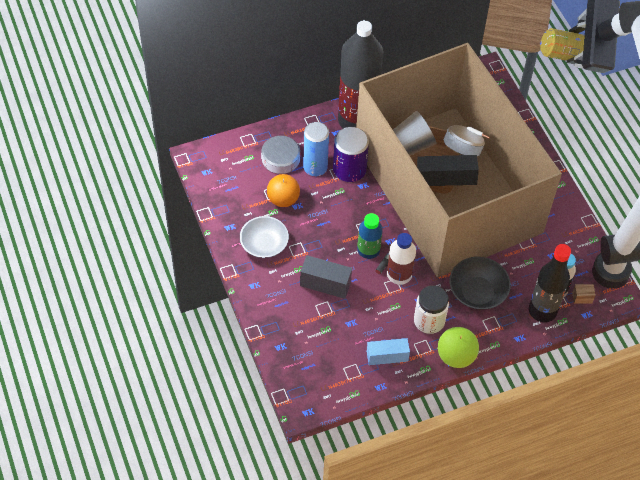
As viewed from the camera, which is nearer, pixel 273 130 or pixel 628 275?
pixel 628 275

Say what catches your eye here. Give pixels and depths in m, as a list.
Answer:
- can (316, 149): 2.755 m
- block (449, 170): 2.721 m

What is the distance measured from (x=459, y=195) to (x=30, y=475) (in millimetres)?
1399

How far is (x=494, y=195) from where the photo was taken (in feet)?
9.263

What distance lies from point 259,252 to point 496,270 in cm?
49.7

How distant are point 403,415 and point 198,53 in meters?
1.235

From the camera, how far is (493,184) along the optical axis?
2.839 metres

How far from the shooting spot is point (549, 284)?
254.1cm

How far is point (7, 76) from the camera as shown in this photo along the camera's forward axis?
4105 mm

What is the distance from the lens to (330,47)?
2.936 meters

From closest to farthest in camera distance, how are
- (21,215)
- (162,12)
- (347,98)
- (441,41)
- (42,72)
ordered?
(162,12), (347,98), (441,41), (21,215), (42,72)

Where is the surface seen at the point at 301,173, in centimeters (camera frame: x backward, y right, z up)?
(-284.7, -4.1, 14.6)

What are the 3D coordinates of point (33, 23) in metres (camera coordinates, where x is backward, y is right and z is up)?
(-4.226, -0.935, 0.706)

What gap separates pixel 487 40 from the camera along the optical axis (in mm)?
3630

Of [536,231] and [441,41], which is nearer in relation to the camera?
[536,231]

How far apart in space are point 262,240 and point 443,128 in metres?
0.504

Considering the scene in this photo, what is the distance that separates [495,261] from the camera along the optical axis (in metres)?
2.693

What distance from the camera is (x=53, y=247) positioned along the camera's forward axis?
376.7cm
